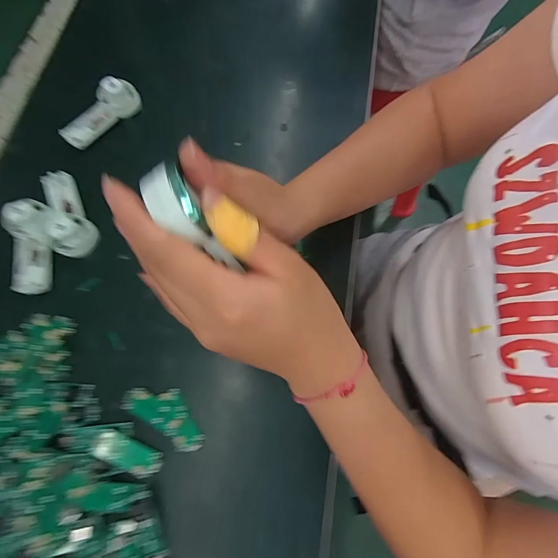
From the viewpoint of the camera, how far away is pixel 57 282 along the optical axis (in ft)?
1.052

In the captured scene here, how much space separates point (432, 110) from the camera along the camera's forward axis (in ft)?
0.942

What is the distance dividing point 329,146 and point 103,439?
1.193 feet

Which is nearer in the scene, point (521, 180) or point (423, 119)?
point (521, 180)

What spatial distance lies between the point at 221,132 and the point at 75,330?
0.253m

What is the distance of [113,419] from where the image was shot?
0.279m

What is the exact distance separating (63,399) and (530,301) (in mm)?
342

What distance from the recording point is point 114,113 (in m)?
0.376

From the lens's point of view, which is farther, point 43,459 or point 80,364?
point 80,364

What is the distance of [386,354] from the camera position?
39.3 centimetres

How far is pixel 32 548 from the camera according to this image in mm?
229

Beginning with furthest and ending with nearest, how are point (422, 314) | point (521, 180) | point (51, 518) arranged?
point (422, 314), point (51, 518), point (521, 180)

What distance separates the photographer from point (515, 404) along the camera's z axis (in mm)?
172

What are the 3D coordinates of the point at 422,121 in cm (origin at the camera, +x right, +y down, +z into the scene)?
(12.3, -13.4, 28.5)

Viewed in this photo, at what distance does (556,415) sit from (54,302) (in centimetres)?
37.6

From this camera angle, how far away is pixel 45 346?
289 millimetres

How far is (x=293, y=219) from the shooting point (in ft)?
0.705

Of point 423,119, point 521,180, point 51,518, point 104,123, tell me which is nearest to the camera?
point 521,180

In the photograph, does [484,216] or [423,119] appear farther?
[423,119]

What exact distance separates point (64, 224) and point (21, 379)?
0.139m

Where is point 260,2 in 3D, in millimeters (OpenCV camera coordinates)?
(-27, -410, 496)

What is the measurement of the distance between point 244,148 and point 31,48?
312 mm

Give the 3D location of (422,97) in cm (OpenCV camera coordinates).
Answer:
(12.8, -16.2, 29.8)
